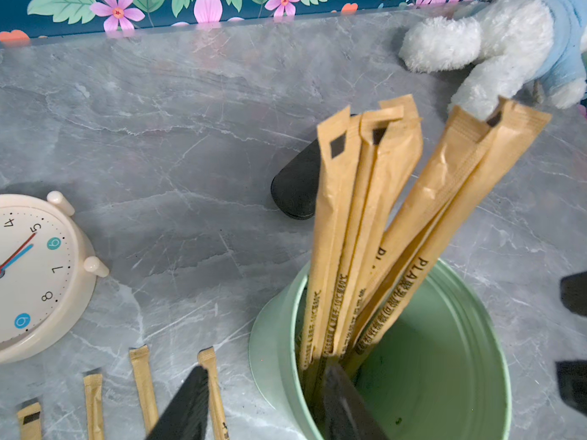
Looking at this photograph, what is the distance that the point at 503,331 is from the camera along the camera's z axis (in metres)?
0.330

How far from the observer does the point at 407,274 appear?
12.8cm

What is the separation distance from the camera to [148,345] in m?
0.238

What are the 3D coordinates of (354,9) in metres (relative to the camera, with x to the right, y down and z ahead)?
(0.105, -0.348, 0.508)

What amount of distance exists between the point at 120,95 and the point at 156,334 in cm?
26.2

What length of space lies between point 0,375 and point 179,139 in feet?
0.824

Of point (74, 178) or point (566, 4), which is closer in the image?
point (74, 178)

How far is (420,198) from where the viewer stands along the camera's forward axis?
0.377 feet

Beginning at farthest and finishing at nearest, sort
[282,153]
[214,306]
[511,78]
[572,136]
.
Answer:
[572,136] > [511,78] > [282,153] > [214,306]

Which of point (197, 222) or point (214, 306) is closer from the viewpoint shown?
point (214, 306)

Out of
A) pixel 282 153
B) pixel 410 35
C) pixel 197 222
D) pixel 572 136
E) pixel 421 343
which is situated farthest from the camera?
pixel 572 136

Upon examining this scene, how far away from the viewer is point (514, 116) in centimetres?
9.7

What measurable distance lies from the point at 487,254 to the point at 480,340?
260 mm

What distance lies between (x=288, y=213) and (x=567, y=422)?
340 millimetres

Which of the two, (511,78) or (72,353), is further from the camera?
(511,78)

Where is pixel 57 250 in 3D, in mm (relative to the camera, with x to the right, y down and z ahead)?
(-196, 24, 220)

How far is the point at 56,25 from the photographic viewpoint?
33.7 centimetres

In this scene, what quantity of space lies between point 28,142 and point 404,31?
568 millimetres

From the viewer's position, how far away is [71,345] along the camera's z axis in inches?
8.80

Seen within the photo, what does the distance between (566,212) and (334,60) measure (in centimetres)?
38.1

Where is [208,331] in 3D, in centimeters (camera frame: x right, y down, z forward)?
(-7.8, 9.5, 25.4)

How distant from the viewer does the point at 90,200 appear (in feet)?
0.887

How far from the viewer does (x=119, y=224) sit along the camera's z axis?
10.58 inches
